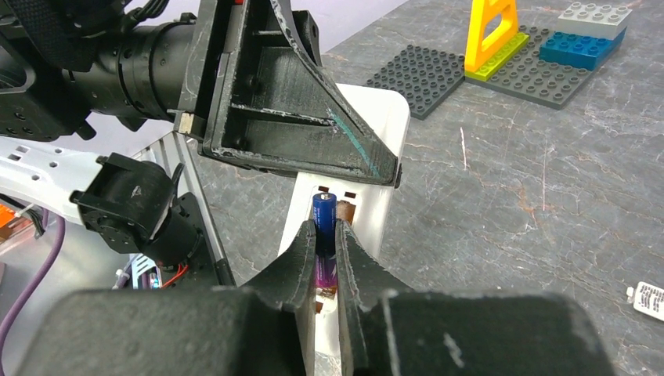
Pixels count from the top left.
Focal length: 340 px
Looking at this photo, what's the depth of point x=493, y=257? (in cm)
Around 31.4 cm.
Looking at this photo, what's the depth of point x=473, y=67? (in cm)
Around 44.3 cm.
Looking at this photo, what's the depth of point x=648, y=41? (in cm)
Around 40.7 cm.
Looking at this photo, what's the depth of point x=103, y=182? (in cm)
Around 33.8 cm.
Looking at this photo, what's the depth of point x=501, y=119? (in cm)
Around 40.9 cm.
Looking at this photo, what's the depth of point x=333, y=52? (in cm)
Around 64.1 cm.
